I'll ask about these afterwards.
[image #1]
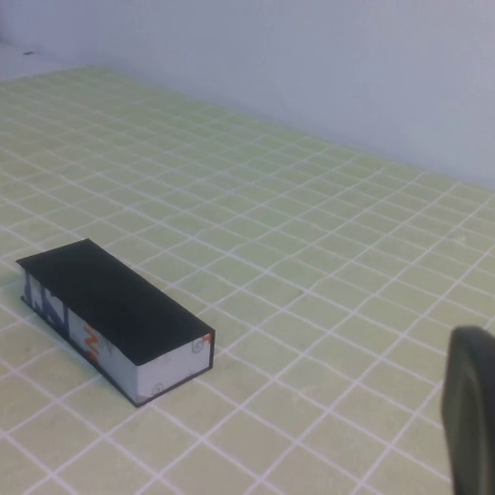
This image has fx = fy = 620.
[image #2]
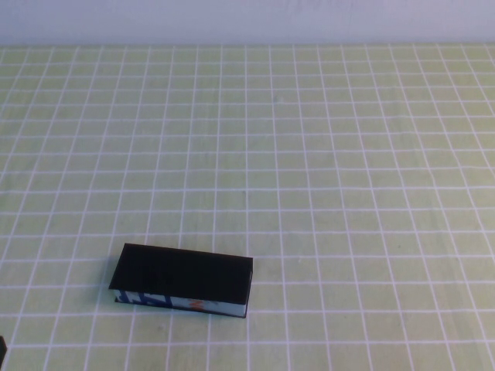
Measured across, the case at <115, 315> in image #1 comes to 0.073m.
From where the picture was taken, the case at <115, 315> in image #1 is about 0.452m away.
